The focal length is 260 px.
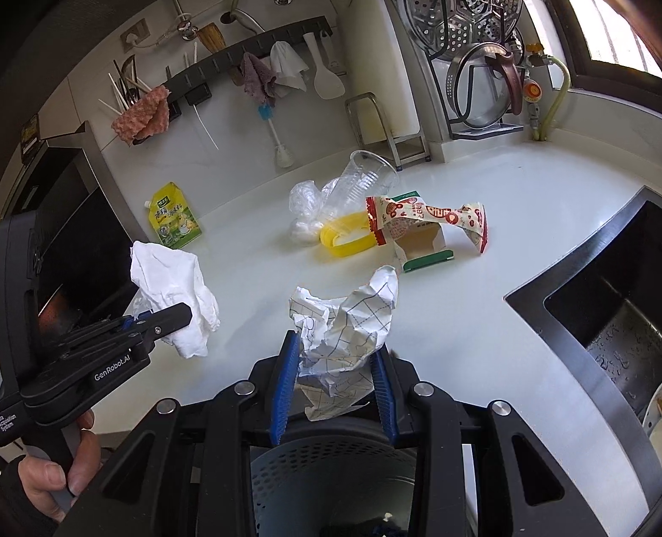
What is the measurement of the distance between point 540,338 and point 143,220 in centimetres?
87.0

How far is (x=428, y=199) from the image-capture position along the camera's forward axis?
340mm

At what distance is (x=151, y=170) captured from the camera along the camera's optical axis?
558mm

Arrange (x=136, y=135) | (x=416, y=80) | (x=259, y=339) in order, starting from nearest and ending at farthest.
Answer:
(x=259, y=339) < (x=416, y=80) < (x=136, y=135)

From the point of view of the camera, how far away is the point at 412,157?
1.540 feet

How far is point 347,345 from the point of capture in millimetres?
115

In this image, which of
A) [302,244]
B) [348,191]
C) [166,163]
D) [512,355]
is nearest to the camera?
[512,355]

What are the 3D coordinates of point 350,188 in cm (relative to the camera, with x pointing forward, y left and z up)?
(30.4, -2.3, 9.6)

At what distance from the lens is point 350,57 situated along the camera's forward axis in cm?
45.8

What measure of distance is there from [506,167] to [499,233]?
226mm

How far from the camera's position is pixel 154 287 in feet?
0.54

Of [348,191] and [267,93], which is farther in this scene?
[267,93]

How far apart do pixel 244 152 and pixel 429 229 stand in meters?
0.56

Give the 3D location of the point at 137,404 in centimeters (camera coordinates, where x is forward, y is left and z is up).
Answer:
(20.7, 22.5, -15.3)

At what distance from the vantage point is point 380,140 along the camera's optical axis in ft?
1.69

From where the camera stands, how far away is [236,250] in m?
0.44

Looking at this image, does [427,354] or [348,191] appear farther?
[348,191]

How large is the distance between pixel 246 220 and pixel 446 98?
493 mm

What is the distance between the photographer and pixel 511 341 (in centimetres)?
13.8

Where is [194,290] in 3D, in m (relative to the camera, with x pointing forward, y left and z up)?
(0.191, 0.111, -0.017)

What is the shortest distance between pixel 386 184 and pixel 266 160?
450mm

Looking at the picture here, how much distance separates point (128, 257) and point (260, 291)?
572 mm

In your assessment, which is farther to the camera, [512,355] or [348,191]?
[348,191]
